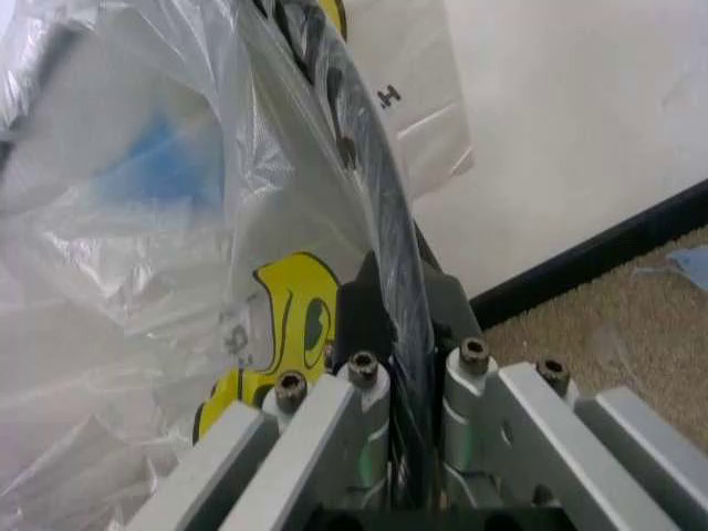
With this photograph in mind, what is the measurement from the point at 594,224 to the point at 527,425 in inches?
18.61

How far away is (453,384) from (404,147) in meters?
0.32

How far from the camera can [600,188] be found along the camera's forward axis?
1.388ft

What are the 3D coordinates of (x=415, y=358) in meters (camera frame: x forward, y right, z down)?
(0.093, 0.017, 0.017)

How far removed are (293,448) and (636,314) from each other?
518 millimetres

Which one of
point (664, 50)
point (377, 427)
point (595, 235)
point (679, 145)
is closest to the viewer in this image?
point (377, 427)

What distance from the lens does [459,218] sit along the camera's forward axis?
437 millimetres

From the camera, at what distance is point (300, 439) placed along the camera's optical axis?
0.216 feet

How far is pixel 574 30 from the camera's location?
33.5cm

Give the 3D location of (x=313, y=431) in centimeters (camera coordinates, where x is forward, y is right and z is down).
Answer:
(6.7, -0.7, 2.3)

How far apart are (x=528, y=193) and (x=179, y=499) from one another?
446mm

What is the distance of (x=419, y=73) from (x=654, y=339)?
359 millimetres

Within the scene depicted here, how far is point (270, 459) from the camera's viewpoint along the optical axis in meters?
0.06

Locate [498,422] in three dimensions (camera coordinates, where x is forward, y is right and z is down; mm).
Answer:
(79, 33, 25)

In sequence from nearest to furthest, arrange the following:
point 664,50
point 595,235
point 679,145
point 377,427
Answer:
point 377,427 < point 664,50 < point 679,145 < point 595,235

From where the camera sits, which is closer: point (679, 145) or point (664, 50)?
point (664, 50)

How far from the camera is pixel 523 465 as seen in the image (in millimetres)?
71

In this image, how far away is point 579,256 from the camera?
46.2 cm

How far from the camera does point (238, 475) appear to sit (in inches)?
2.64

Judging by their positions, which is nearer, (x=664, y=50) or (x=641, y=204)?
(x=664, y=50)

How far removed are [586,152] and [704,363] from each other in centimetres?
21.0

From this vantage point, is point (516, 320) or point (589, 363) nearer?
point (589, 363)

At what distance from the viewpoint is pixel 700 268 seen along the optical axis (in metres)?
0.43
